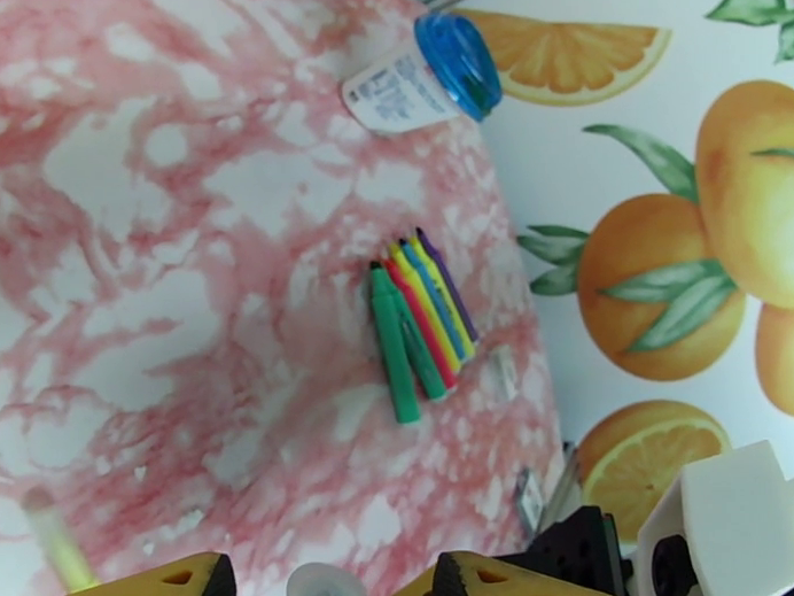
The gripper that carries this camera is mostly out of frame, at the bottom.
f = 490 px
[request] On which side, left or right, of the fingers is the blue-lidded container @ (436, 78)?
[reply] right
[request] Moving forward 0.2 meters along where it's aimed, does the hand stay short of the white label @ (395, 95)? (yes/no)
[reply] yes
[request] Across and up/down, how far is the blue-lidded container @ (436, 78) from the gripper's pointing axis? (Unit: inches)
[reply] right 2.8 inches, then up 4.2 inches
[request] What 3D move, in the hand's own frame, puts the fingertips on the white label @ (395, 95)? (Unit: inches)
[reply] right 1.8 inches, then up 3.6 inches, then forward 12.8 inches
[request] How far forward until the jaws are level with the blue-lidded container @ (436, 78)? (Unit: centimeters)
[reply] 30.0 centimeters
